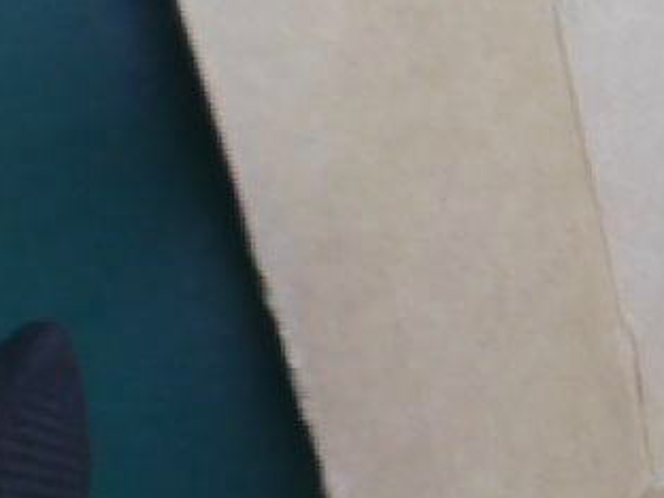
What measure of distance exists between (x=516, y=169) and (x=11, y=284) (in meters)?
0.113

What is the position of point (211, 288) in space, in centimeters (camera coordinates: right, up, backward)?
(-2.6, -0.8, -23.7)

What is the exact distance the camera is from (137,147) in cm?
22.6

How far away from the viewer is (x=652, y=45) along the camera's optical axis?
0.807 ft

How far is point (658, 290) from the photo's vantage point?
26.1 cm

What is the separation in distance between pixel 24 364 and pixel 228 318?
0.432 ft

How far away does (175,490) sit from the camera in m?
0.246

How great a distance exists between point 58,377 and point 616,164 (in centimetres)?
17.1

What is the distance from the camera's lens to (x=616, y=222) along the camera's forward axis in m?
0.255

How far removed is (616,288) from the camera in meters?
0.259

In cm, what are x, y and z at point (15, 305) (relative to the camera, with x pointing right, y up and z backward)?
(-6.6, -1.1, -22.9)

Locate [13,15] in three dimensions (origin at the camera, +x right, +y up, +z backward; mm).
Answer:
(-65, 48, -214)

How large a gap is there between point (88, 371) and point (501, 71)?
0.112m

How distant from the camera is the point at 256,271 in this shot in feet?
0.781

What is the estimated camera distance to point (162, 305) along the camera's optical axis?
0.235 metres

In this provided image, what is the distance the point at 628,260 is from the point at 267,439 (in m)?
0.096

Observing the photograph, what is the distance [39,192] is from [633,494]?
0.161 meters

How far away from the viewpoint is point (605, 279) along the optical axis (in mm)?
255
